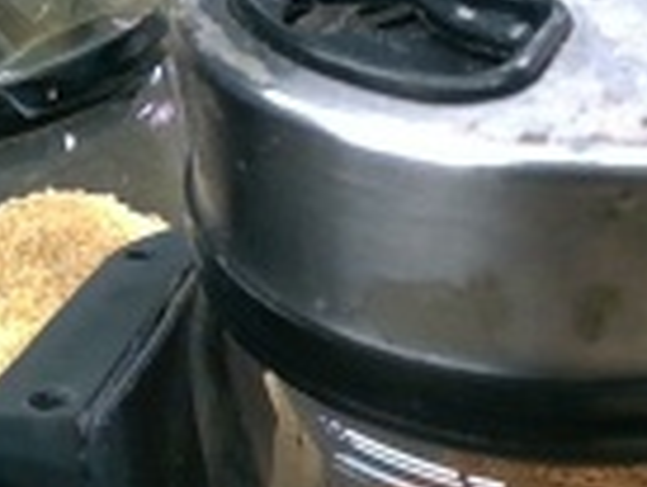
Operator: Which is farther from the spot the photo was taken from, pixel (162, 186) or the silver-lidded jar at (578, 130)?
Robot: Pixel (162, 186)
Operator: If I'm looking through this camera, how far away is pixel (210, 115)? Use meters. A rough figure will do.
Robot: Around 0.06 meters
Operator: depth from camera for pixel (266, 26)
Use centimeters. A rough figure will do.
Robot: Around 6 centimeters
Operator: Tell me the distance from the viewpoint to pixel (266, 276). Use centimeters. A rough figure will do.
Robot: Around 6 centimeters
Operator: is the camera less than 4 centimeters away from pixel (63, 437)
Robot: No
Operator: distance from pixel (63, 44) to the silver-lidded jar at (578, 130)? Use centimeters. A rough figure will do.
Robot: Around 8 centimeters
